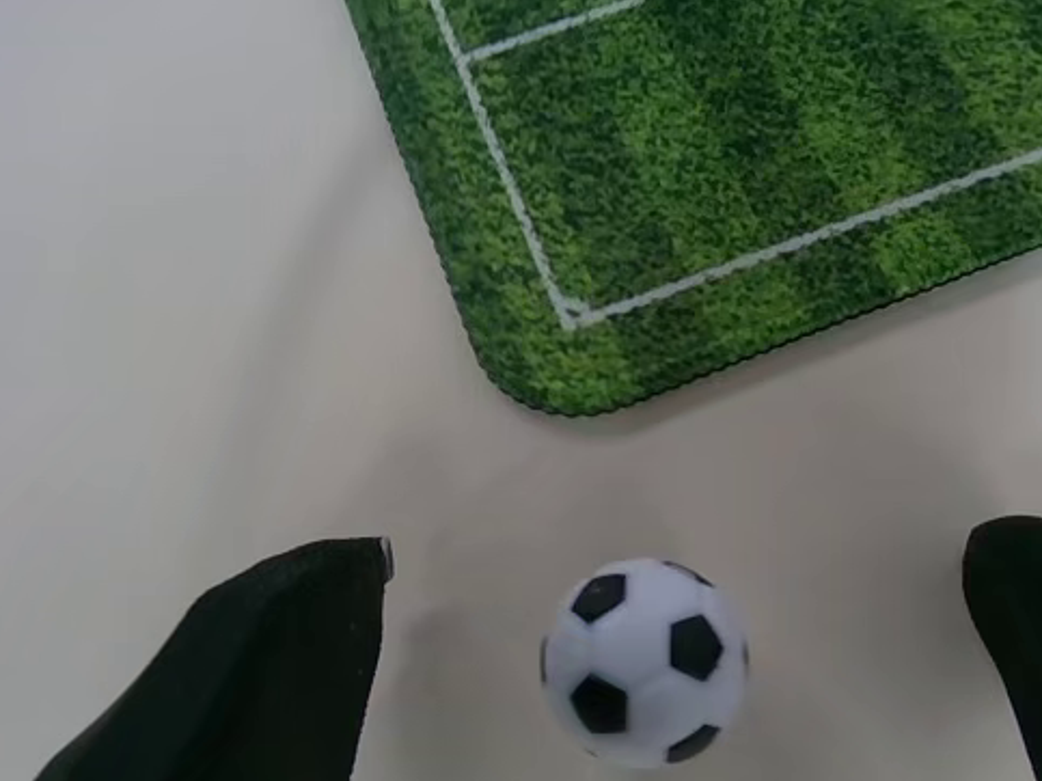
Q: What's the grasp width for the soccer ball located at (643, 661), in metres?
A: About 0.022 metres.
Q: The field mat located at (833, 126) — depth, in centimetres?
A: About 12.2 centimetres.
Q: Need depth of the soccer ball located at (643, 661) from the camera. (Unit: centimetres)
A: About 8.8 centimetres.
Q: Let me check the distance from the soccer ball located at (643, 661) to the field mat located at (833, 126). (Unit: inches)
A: About 3.3 inches.
